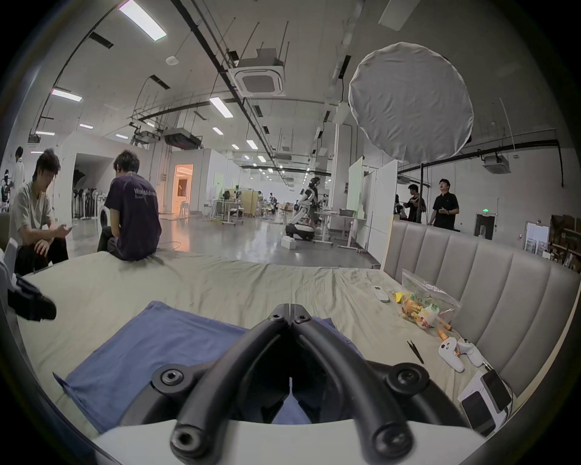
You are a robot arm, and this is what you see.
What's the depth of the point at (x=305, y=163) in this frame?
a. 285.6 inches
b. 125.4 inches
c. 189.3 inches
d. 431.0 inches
a
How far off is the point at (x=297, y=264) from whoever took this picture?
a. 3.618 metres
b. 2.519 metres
b
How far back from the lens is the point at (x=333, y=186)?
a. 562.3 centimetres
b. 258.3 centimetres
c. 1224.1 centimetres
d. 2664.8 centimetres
a
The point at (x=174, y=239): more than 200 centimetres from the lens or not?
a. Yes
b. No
a
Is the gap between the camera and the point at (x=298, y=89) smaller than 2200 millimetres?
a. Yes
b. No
b
